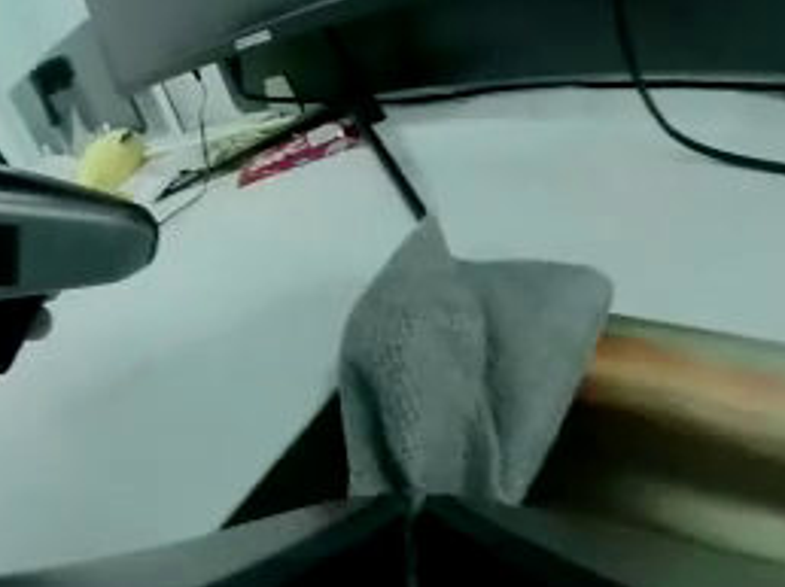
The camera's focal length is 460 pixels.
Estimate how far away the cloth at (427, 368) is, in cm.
14.5
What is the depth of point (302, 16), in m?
0.28
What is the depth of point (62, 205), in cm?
12.1
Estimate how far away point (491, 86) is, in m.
0.42
